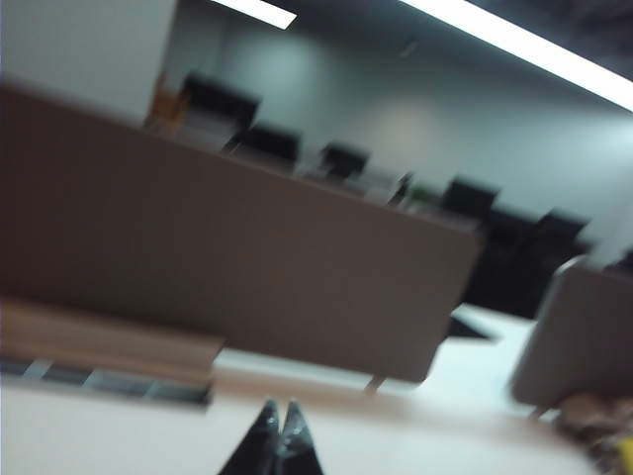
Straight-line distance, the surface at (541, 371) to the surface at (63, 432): 87.1 cm.
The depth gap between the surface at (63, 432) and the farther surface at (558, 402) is 43.8 cm.
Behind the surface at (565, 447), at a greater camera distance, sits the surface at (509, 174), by 432.9 cm.
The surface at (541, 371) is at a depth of 94.8 cm.
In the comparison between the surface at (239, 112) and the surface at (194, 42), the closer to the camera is the surface at (239, 112).
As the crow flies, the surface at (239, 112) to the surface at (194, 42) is 155.0 cm.
